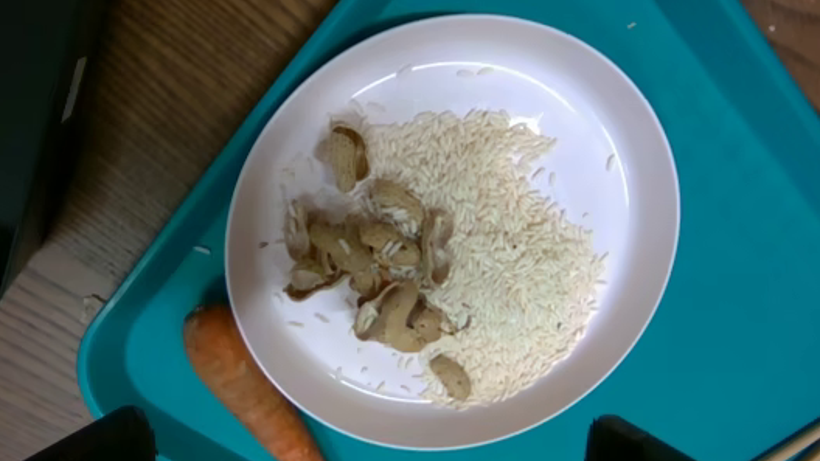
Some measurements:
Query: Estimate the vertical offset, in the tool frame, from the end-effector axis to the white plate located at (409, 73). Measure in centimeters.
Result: Up: 5.0cm
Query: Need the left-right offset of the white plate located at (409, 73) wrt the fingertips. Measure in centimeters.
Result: Right: 1.4cm
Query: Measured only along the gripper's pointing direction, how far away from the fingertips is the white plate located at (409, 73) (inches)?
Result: 5.2in
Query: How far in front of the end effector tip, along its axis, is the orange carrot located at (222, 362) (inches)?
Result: 3.6in
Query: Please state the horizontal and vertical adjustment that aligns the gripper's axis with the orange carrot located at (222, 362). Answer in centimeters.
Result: Left: 5.9cm; down: 5.4cm
